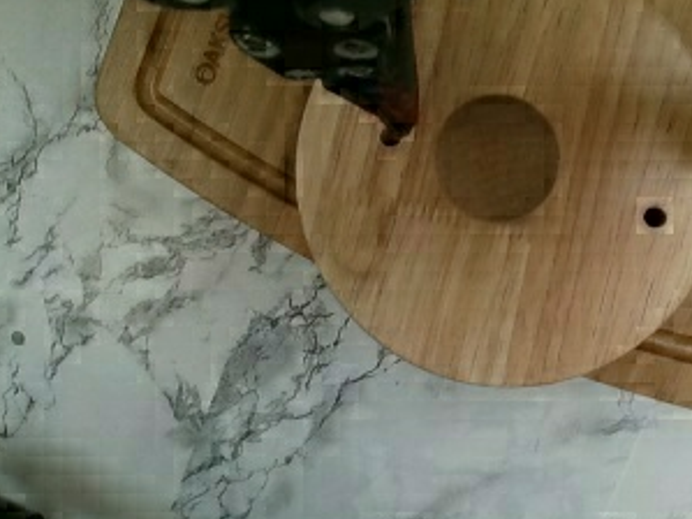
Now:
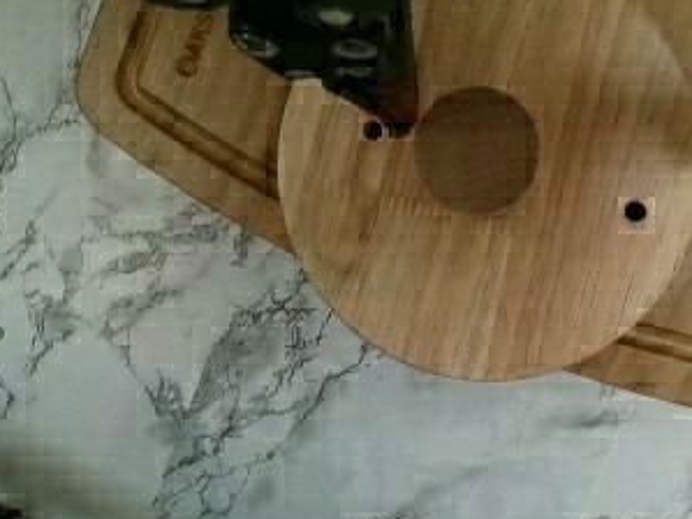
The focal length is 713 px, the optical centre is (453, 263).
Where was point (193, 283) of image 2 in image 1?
[211, 288]
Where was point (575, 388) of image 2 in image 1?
[593, 394]
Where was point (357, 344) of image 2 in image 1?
[375, 349]
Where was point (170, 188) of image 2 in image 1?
[188, 195]
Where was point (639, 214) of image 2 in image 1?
[659, 219]
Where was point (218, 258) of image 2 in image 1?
[237, 263]
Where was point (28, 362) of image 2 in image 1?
[48, 367]
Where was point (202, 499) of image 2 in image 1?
[220, 503]
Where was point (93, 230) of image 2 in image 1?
[112, 236]
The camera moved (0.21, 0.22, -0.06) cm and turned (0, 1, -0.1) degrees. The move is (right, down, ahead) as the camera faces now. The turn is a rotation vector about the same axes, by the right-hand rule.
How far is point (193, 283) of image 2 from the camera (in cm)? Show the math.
Match in image 1: (211, 288)
Lens distortion: small
Without the rotation = (211, 288) rotated by (0, -1, 0.1) degrees = (197, 288)
Parallax in y = 288 - 283 = 5 px, too small to triangulate
Estimated depth ≈ 29.2 cm
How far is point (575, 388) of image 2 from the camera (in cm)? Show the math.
Match in image 1: (593, 394)
Lens distortion: small
Without the rotation = (593, 394) rotated by (0, -1, 0.1) degrees = (580, 394)
Parallax in y = 394 - 388 = 6 px, too small to triangulate
Estimated depth ≈ 28.2 cm
